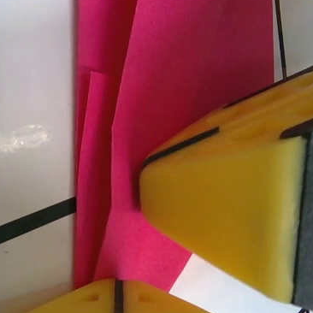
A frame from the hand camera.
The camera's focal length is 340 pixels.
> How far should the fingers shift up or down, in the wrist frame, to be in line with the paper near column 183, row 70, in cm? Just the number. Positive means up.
+5.4
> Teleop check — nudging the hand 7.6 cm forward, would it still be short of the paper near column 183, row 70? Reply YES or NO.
NO
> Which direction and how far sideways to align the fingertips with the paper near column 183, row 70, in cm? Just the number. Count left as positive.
-2.0
